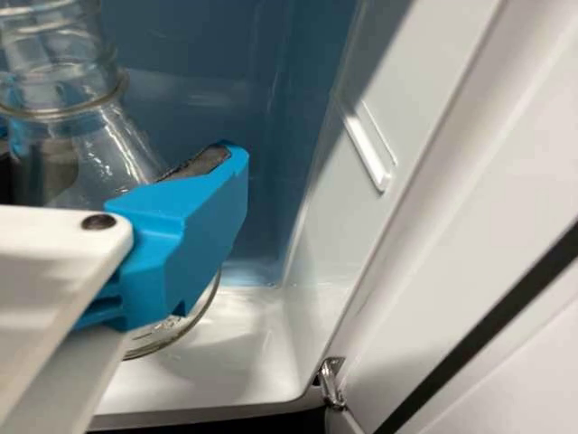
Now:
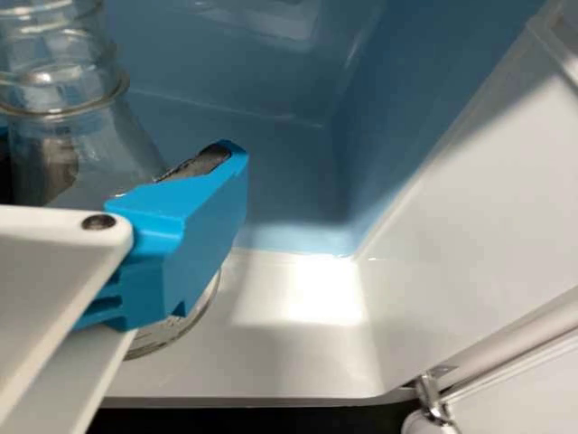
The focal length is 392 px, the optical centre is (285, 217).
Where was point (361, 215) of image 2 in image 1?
[283, 247]
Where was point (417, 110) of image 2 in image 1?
[301, 159]
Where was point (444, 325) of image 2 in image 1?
[323, 323]
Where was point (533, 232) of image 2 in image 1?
[348, 238]
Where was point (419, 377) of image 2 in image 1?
[320, 371]
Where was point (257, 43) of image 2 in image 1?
[189, 120]
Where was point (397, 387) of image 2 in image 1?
[309, 385]
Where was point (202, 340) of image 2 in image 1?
[145, 367]
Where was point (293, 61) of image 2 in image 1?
[221, 130]
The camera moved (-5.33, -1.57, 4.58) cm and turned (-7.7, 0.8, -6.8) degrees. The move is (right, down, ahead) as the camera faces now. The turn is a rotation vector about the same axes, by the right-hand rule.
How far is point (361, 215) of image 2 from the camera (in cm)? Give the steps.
Match in image 1: (283, 247)
Lens distortion: small
Without the rotation = (283, 247) rotated by (7.7, -0.8, 6.8) degrees = (277, 194)
Parallax in x = 277 - 361 = -84 px
Pixels from centre = 277 - 285 = -8 px
Depth = (focal length × move right - pixels from centre × move ahead) / parallax = (392 × (-5.33) - (-8) × 4.58) / (-84) = (-2089.36 - (-36.64)) / (-84) = -2052.72 / (-84) = 24.4 cm
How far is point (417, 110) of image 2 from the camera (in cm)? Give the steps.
Match in image 1: (301, 159)
Lens distortion: small
Without the rotation = (301, 159) rotated by (7.7, -0.8, 6.8) degrees = (306, 106)
Parallax in x = 306 - 417 = -111 px
Pixels from centre = 306 - 285 = 21 px
Depth = (focal length × move right - pixels from centre × move ahead) / parallax = (392 × (-5.33) - 21 × 4.58) / (-111) = (-2089.36 - 96.18) / (-111) = -2185.54 / (-111) = 19.7 cm
